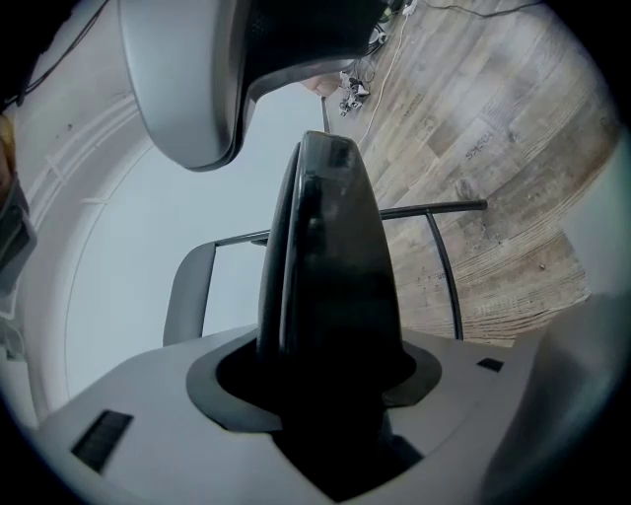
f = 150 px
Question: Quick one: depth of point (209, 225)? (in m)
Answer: approx. 0.793 metres

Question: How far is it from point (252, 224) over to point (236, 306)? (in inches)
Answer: approx. 19.3 inches

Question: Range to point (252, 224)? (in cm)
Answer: approx. 87.9 centimetres

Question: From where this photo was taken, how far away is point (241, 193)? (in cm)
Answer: approx. 94.7 centimetres

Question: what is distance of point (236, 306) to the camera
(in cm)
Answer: approx. 68.5 centimetres

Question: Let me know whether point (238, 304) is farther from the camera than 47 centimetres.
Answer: yes

